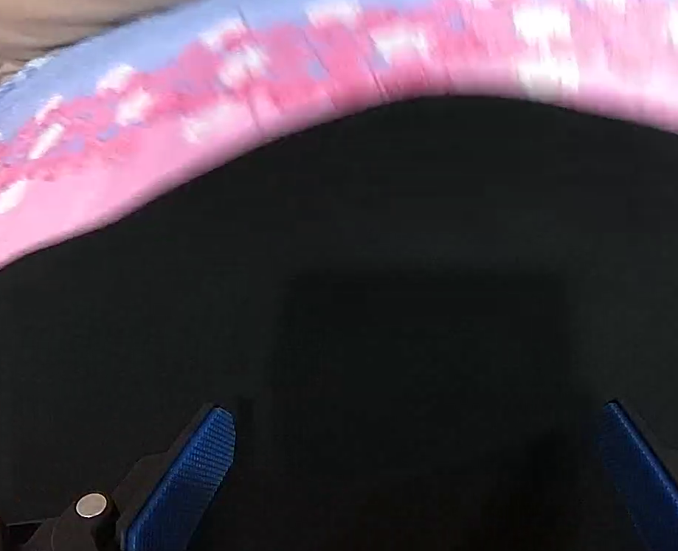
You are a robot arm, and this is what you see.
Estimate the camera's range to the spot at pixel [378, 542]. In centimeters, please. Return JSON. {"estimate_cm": 11.2}
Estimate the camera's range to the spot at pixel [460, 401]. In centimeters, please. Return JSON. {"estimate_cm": 12.6}
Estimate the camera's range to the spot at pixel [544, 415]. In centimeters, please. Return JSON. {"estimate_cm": 11.8}
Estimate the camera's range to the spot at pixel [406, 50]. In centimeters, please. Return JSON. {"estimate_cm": 24.5}
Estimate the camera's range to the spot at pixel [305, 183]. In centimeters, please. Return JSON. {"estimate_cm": 17.5}
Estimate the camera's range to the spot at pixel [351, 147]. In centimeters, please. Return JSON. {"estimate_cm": 17.8}
